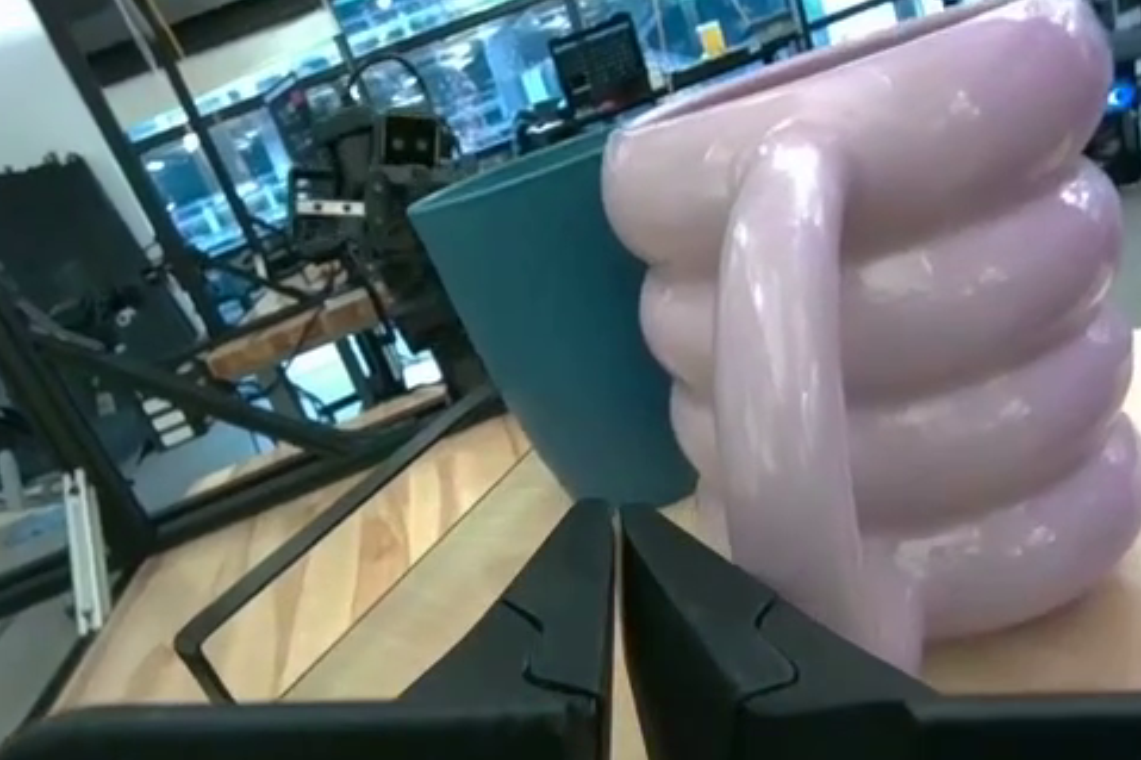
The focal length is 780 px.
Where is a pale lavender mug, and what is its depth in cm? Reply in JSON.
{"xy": [863, 210], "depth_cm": 10.6}
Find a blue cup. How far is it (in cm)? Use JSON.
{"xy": [537, 268], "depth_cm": 18.6}
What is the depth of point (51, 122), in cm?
372.7
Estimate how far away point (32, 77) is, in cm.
366.9
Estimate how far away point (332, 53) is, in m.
4.47
